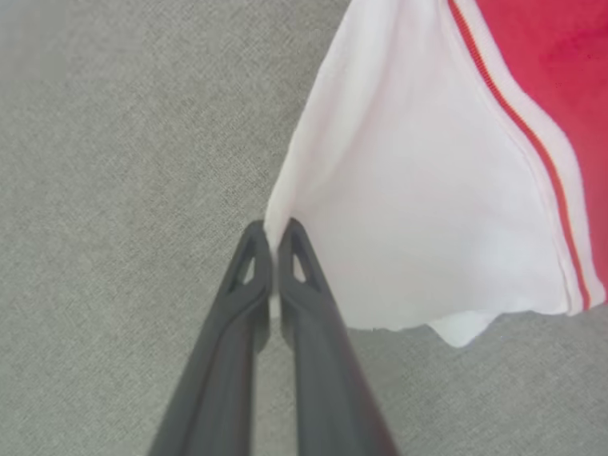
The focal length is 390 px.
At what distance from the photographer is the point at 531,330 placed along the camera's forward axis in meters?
0.180

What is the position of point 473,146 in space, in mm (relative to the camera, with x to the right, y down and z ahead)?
(74, -36, 172)

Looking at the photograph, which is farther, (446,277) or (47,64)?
(47,64)

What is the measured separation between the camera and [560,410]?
182 millimetres

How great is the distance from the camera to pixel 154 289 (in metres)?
0.213

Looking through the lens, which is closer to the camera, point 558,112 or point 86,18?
point 558,112

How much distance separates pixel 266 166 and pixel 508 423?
16.6 centimetres

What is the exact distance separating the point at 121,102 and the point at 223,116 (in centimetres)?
6.6

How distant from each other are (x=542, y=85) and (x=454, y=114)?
0.137 feet

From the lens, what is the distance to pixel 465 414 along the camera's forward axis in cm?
18.8

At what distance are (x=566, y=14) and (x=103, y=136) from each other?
0.790ft

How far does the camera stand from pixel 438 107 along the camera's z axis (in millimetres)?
170

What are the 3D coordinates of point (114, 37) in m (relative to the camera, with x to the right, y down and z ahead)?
(-0.111, -0.112, 0.218)

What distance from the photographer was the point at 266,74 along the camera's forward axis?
0.195 m

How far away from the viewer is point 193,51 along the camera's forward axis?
8.05 inches

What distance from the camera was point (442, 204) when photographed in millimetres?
170

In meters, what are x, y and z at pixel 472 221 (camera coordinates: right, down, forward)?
(0.073, -0.003, 0.173)

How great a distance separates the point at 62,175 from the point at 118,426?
0.150m

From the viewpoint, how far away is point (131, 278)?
0.216 metres

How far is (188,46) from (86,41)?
0.073m

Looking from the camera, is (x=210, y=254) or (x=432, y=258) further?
(x=210, y=254)
